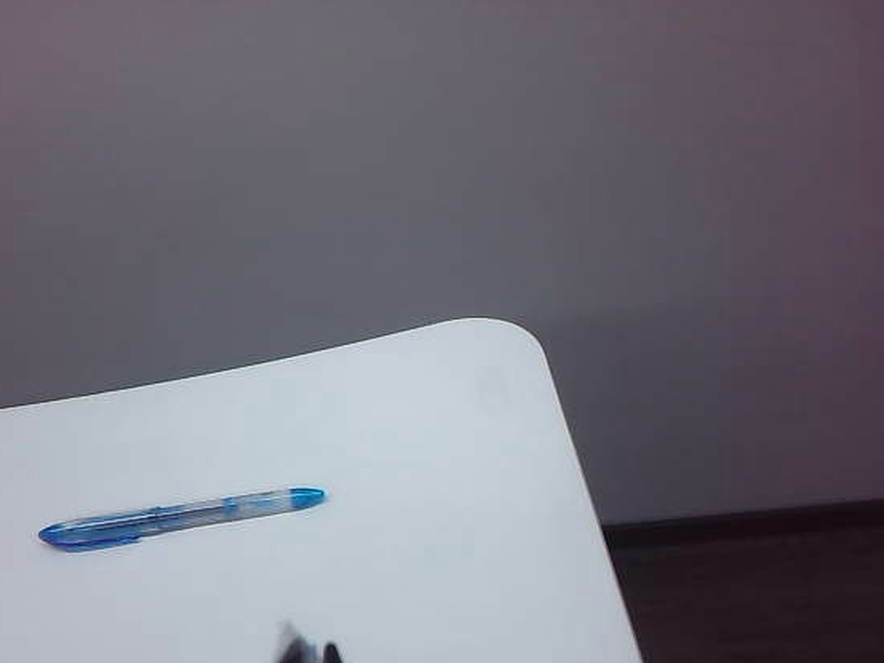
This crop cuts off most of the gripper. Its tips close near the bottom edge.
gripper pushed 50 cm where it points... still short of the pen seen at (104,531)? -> no
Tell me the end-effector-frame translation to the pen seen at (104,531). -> 144 mm to the left, 193 mm down, 224 mm forward
